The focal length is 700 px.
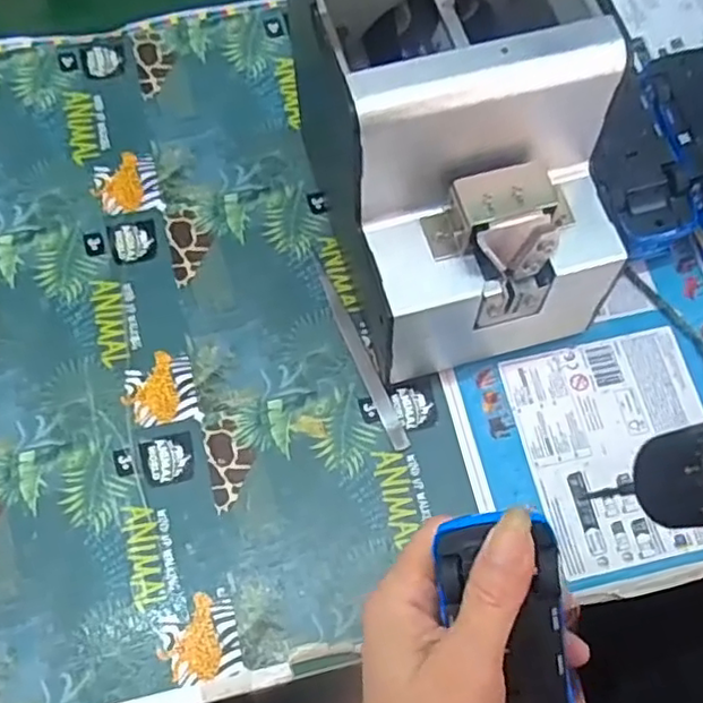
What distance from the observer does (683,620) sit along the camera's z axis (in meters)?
0.504

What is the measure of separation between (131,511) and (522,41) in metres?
0.295

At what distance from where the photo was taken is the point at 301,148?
48.4cm

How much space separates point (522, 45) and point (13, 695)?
1.270 ft

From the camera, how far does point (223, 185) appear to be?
18.80 inches

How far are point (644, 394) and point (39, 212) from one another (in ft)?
1.273

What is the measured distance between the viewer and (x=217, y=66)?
521 mm

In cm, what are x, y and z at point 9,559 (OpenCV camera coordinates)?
(-18.4, 11.4, 36.7)

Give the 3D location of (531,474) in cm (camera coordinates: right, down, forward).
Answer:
(10.1, 7.1, 38.3)

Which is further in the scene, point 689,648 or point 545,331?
point 689,648

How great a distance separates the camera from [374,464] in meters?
0.386

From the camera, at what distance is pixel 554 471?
0.383 metres

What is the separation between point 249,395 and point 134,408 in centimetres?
6.6

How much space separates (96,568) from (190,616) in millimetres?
59

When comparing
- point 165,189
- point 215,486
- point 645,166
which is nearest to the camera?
point 215,486

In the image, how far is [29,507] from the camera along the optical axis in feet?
1.246

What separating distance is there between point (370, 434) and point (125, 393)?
14.4cm

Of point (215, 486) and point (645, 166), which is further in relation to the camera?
point (645, 166)

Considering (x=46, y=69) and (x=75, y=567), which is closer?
(x=75, y=567)

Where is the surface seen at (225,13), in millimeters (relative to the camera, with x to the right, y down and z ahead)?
(-87, -229, 544)

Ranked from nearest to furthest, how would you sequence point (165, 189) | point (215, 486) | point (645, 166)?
1. point (215, 486)
2. point (645, 166)
3. point (165, 189)

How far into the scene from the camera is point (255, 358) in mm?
419

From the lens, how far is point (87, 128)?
496mm
